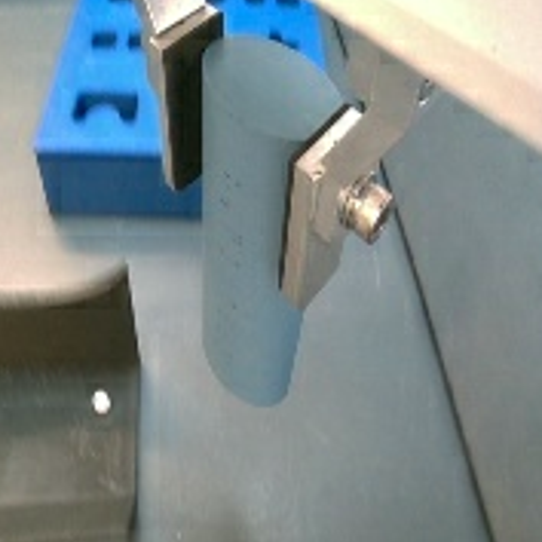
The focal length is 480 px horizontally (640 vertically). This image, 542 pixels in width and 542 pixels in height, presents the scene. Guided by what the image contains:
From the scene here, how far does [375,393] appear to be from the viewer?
0.325 metres

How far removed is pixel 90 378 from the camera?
0.974ft

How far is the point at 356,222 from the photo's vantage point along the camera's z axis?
0.360ft

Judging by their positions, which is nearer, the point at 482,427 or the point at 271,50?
the point at 271,50

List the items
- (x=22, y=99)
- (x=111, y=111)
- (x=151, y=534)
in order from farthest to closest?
(x=22, y=99)
(x=111, y=111)
(x=151, y=534)

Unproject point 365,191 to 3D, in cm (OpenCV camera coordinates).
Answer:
(2.1, -1.3, 10.8)

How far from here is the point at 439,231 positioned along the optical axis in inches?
14.74

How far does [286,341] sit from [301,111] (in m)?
0.066

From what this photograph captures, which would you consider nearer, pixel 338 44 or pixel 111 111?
pixel 111 111

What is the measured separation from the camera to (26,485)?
0.257 metres

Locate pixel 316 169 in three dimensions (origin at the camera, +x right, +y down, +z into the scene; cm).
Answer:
(1.0, -1.7, 11.1)

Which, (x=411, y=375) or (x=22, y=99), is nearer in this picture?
(x=411, y=375)

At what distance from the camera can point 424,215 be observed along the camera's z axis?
390 millimetres

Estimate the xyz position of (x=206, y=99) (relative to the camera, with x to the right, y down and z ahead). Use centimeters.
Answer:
(-1.7, -3.4, 12.9)

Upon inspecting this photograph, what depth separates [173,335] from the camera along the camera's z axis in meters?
0.330

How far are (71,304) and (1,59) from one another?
1.053 feet

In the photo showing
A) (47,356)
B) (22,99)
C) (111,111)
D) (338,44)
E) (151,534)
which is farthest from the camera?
(338,44)

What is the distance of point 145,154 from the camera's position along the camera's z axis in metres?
0.350

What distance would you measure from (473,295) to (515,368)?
5.0 centimetres

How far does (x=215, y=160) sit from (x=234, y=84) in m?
0.016

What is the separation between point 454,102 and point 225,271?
31.7 centimetres

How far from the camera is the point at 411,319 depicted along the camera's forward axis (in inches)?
14.22

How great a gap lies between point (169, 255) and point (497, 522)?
254mm
